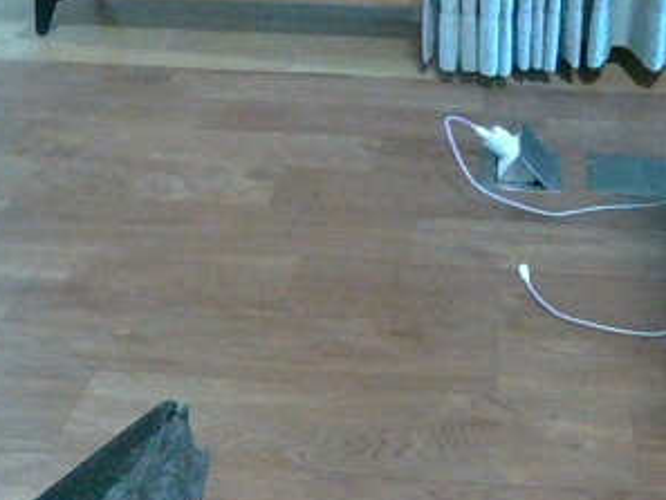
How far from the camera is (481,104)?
1493mm

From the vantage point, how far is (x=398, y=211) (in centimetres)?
121.3

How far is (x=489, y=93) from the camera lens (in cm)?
153.6

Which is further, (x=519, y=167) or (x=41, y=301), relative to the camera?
(x=519, y=167)

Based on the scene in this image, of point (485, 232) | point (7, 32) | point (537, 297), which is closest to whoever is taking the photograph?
point (537, 297)

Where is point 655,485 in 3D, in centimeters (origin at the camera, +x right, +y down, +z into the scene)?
(29.5, 21.6, 78.4)

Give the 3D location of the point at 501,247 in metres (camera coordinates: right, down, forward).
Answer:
(0.216, -0.003, 1.128)

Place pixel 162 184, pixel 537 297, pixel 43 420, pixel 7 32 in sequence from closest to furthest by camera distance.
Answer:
pixel 43 420 < pixel 537 297 < pixel 162 184 < pixel 7 32

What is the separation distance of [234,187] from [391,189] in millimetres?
218

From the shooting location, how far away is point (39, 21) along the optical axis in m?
1.82

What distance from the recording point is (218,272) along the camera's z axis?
1110 millimetres

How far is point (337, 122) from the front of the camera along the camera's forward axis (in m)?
1.45

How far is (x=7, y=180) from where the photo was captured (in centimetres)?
132.5

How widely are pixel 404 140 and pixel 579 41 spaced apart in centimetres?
40.8

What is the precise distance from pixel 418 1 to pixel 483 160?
0.44 meters

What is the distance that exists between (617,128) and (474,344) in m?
0.61

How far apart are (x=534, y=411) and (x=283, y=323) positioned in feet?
0.99

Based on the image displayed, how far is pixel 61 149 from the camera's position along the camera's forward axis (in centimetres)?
140.0

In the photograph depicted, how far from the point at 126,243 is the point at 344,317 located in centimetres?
32.0

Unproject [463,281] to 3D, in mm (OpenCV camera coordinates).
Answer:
(158, 38, 1071)

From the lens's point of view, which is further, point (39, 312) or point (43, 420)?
point (39, 312)

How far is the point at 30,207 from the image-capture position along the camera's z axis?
1.26 meters

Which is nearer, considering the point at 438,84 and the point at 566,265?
the point at 566,265
